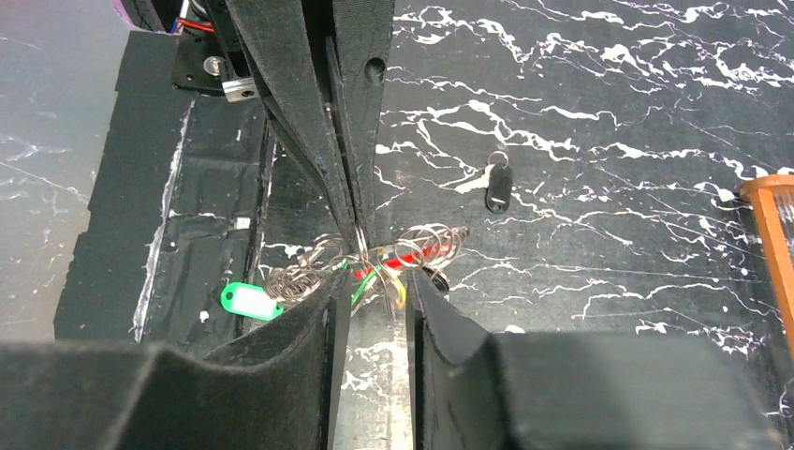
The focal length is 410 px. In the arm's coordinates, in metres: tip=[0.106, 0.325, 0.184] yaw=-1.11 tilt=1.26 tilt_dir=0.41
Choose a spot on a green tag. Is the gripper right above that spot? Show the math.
Green tag: pixel (246, 300)
Where the gripper would land: (347, 337)
Error right in the image: about -0.075 m
Error up in the image: about 0.025 m
Image right, in the arm's axes = (cos(yaw), sin(yaw)) = (cos(-1.11), sin(-1.11)) = (0.445, -0.896)
Image up, in the arm's axes = (-sin(yaw), cos(yaw)) = (0.896, 0.445)
Move = error right * image right + error up * image up = -0.075 * (0.445, -0.896) + 0.025 * (0.896, 0.445) = (-0.011, 0.078) m
Target = tip + move = (0.106, 0.325) + (-0.011, 0.078) = (0.095, 0.403) m
Length of the move = sqrt((-0.011)^2 + 0.078^2) = 0.079 m
Lined up (within 0.02 m)? 0.079 >= 0.02, so no
